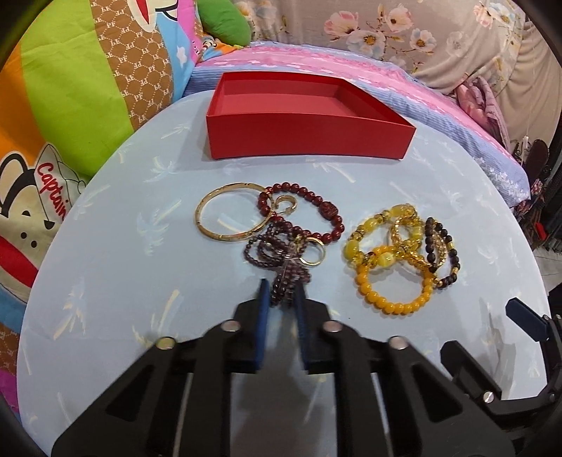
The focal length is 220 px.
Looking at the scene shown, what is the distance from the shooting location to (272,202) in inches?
6.79

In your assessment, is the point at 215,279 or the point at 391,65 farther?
the point at 391,65

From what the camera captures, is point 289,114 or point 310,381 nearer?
point 310,381

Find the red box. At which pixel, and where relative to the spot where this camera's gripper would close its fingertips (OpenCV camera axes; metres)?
(309,141), offset (0.030, -0.124, 0.078)

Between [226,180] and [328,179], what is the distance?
0.313 ft

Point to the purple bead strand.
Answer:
[281, 260]

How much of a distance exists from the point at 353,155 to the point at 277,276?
0.18 metres

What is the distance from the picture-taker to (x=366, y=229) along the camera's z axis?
0.16 m

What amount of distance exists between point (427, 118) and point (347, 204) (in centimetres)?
46.9

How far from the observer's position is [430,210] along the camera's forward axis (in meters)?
0.19

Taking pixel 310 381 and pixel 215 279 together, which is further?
pixel 215 279

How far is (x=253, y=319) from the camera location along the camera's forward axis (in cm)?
8.5

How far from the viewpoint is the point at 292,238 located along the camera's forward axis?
0.486ft

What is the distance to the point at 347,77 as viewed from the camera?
43.8cm

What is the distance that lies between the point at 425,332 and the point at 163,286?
7.14 inches

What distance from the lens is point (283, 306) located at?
0.12m

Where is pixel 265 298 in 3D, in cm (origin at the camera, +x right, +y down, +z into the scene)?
(-0.7, 3.4, 10.2)

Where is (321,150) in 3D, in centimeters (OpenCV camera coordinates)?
(4.4, -8.4, 21.9)

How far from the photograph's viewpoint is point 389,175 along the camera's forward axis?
0.22m

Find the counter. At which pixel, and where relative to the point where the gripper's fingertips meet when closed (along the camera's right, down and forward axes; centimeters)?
(122,281), offset (-11.1, 0.2, -1.2)
